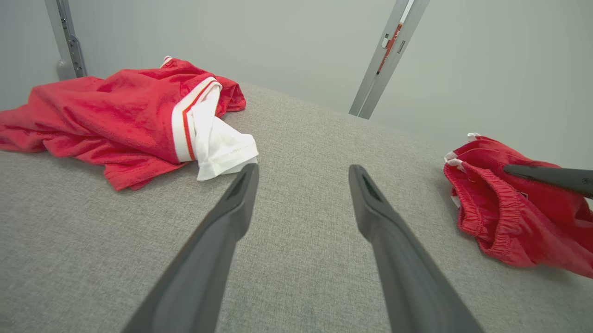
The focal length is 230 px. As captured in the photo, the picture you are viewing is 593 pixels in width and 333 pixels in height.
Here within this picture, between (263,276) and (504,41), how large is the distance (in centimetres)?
84.4

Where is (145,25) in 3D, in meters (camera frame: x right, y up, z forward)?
(-0.483, 0.430, 0.709)

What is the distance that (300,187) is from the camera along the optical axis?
246 millimetres

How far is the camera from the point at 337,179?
0.269m

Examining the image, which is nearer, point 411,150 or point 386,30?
point 411,150

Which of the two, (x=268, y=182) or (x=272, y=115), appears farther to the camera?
(x=272, y=115)

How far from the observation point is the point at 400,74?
68.9 centimetres

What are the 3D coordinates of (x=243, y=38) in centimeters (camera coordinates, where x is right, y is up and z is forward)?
(-16.0, 37.2, 69.6)

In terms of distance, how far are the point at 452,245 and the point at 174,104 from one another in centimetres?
31.8

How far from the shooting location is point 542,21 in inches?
21.69

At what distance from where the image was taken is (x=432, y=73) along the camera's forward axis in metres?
0.673

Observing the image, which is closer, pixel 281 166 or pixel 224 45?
pixel 281 166

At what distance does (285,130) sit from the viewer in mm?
325

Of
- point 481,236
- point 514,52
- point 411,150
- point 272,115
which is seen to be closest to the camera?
point 481,236

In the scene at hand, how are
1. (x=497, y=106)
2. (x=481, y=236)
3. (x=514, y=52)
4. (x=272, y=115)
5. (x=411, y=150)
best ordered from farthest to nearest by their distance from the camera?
1. (x=497, y=106)
2. (x=514, y=52)
3. (x=411, y=150)
4. (x=272, y=115)
5. (x=481, y=236)

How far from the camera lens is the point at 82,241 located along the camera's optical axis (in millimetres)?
159

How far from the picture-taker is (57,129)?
0.189m

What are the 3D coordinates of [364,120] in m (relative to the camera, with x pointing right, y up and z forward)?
(0.137, 0.075, 0.449)

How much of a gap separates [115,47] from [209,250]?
3.320 feet

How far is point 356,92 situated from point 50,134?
721 millimetres

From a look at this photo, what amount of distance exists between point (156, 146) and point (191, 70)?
104mm

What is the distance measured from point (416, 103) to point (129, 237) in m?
0.803

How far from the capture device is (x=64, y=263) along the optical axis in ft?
0.484
